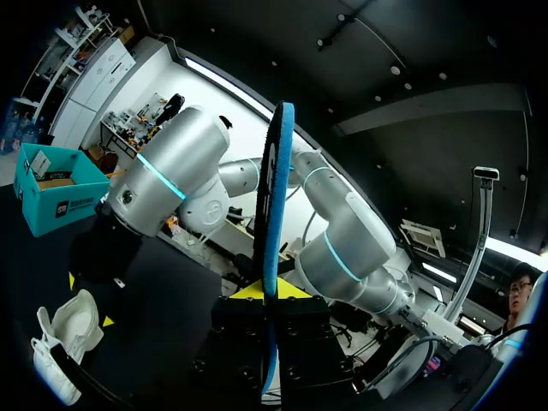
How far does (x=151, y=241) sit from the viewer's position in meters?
0.704

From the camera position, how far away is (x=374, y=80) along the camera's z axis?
5.268ft

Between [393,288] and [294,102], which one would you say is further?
[294,102]

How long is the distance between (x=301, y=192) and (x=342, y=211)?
3.201 metres

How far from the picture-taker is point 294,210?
11.366ft

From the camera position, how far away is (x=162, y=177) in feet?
0.608

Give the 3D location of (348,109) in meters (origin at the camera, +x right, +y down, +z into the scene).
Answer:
(1.248, -1.663, 2.458)

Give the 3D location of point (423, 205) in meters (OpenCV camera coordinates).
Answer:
(3.328, -0.111, 2.955)

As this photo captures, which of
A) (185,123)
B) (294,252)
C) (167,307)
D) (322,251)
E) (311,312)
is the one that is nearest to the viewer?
(311,312)

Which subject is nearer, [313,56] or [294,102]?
[313,56]

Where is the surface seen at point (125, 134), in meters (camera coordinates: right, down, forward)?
(-2.440, -1.266, 2.062)

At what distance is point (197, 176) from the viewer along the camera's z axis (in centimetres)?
22.2

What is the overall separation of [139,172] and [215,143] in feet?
0.349

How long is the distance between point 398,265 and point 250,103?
5.318 meters

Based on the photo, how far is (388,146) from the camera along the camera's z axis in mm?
2606

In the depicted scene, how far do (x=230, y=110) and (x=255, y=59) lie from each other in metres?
1.136

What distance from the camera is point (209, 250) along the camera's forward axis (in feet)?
10.168

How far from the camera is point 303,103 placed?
2829mm

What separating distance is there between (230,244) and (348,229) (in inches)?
120.08

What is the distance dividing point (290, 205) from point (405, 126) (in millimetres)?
2496

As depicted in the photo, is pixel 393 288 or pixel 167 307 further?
pixel 167 307

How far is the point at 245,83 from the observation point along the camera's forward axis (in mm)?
2557

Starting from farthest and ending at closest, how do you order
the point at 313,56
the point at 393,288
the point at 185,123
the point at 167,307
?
the point at 313,56
the point at 167,307
the point at 393,288
the point at 185,123
